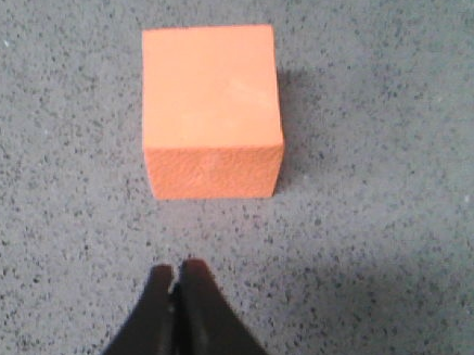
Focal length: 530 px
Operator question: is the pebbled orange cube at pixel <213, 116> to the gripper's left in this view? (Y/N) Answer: N
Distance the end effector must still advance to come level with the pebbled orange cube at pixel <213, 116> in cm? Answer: 11.6 cm
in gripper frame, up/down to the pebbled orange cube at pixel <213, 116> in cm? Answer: Up 0.9 cm
